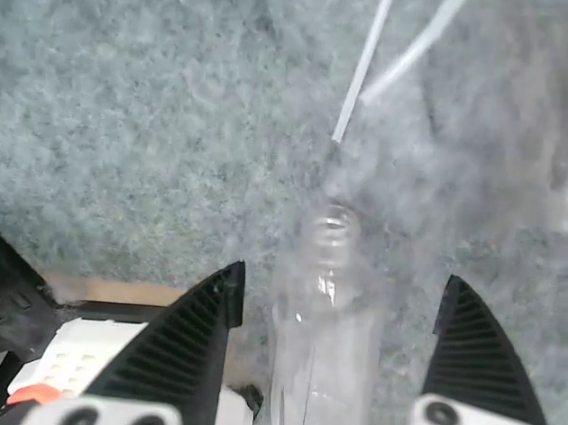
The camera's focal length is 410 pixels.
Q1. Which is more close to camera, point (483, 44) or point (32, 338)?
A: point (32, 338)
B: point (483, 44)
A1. B

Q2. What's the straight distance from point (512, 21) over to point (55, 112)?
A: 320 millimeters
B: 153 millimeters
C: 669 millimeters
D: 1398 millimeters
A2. B

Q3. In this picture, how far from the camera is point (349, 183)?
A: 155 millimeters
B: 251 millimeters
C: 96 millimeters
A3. A

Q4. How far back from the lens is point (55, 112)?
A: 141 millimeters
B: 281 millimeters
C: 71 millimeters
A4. A

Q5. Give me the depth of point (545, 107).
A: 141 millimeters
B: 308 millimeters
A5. A

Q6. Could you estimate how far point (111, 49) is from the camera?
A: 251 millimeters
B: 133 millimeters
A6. B

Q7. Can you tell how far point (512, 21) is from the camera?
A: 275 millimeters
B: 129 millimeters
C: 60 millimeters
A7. B

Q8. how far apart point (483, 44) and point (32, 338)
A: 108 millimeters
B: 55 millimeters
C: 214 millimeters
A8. C

